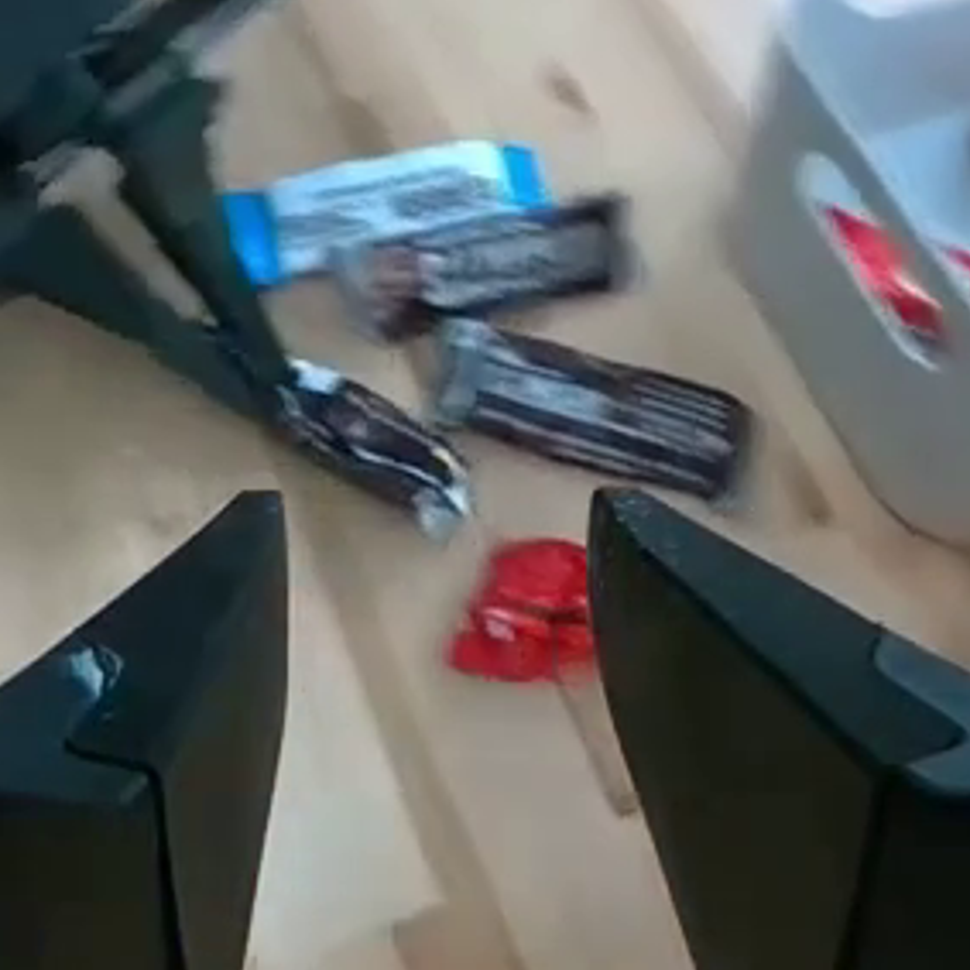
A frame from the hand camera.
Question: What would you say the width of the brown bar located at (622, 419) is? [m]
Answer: 0.029 metres.

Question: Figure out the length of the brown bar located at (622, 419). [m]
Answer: 0.080 metres.

